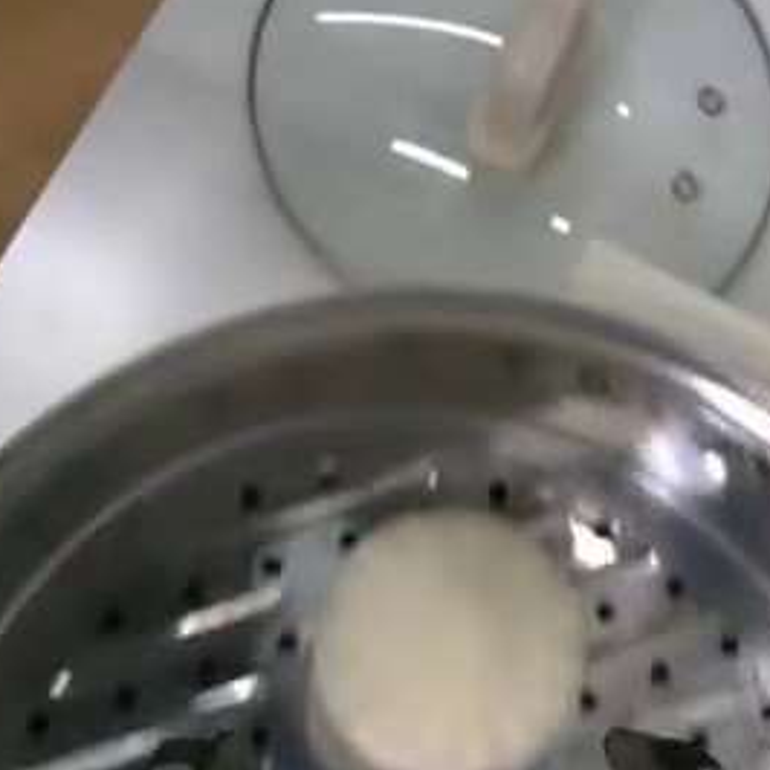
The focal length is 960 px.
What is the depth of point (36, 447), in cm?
21.4
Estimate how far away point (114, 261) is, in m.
0.460
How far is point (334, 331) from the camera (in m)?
0.233
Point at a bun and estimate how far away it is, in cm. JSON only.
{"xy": [447, 644], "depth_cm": 24.8}
